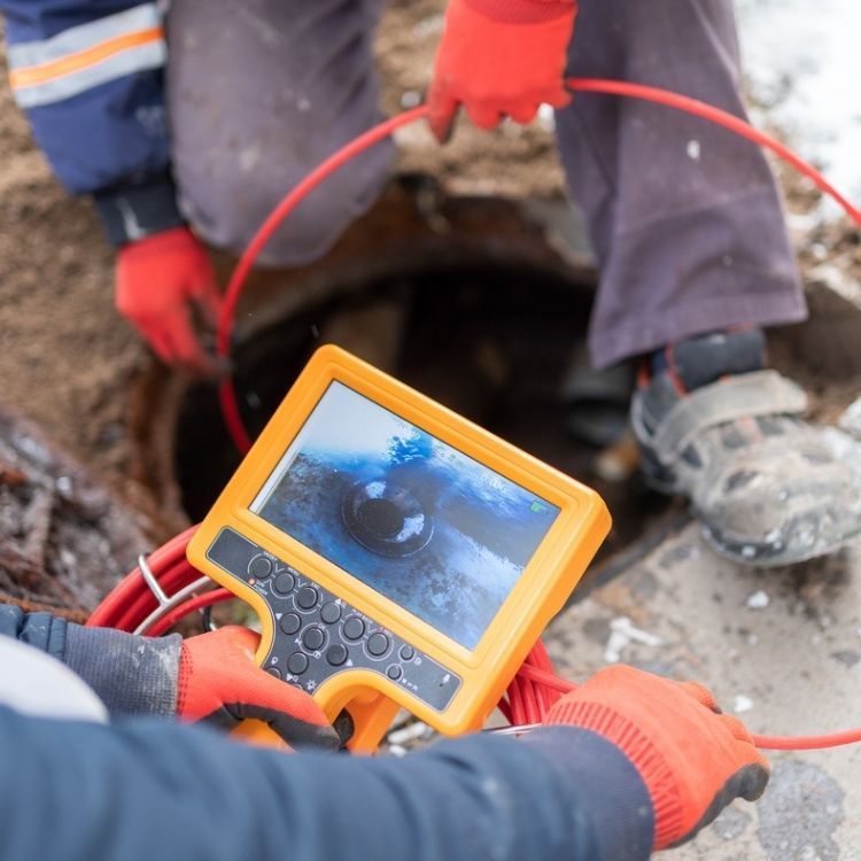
the manhole opening vs the pipe inspection camera monitor farther - the manhole opening
Distance (the orange work glove located at (669, 744), the yellow housing located at (385, 611)) - 0.200 m
the pipe inspection camera monitor located at (395, 550) distance from the manhole opening located at (440, 356) - 0.859 m
the pipe inspection camera monitor width estimate - 0.203 m
object width the yellow housing - 0.217 m
